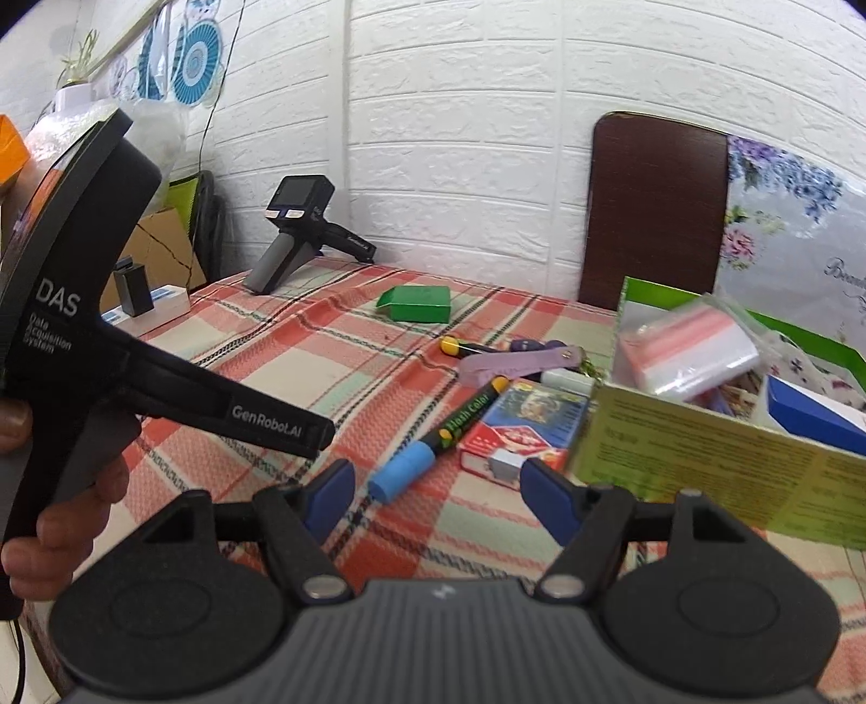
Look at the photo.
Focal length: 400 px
> How long is the green box seen at x=410, y=304 please? I need it in cm. A rough figure will do. Write numbers in words.
Eight centimetres
> Guess how far the green box seen at x=410, y=304 is from the lens. I need it in cm. A rough figure will do. Write numbers in words.
Forty centimetres
> How far is the green box seen at x=410, y=304 away from the plaid cloth seen at x=314, y=345? I need it in cm. A rough figure will do. Write numbers in words.
Ten centimetres
